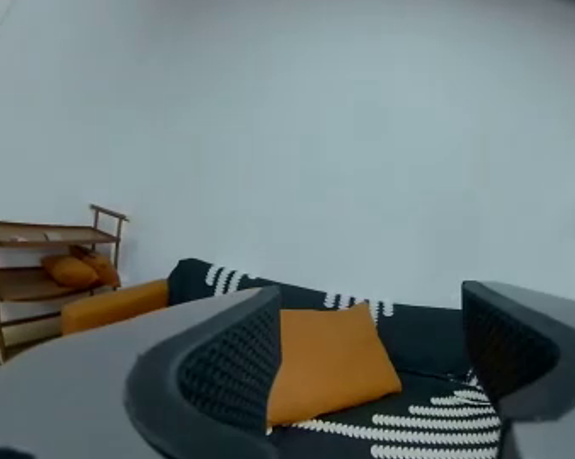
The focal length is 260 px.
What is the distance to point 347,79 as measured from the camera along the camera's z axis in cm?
111.0

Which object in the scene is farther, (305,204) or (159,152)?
(159,152)

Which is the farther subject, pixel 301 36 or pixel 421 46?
pixel 301 36

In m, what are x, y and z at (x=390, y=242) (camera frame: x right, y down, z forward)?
(0.447, 0.071, 1.096)

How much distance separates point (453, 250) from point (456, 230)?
3.76 inches

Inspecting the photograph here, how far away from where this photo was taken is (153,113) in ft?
4.86

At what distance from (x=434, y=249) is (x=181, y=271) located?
3.986 feet

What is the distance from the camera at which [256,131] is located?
4.185ft

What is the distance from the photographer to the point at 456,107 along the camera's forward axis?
94.2 cm

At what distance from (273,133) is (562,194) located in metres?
1.52

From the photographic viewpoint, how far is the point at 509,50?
79.4 cm

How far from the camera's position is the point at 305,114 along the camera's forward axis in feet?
3.90

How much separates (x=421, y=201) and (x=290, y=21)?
1252 mm

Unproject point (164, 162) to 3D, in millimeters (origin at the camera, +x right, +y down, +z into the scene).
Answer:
(-713, -347, 1462)

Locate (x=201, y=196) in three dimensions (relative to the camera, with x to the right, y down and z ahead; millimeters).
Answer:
(-449, -160, 1387)

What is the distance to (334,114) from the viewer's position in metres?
1.14

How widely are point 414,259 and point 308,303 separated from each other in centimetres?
50.2

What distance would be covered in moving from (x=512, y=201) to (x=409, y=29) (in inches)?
42.34

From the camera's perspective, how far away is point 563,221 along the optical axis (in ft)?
2.62

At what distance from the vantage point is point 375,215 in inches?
43.73

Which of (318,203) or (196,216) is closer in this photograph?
(318,203)
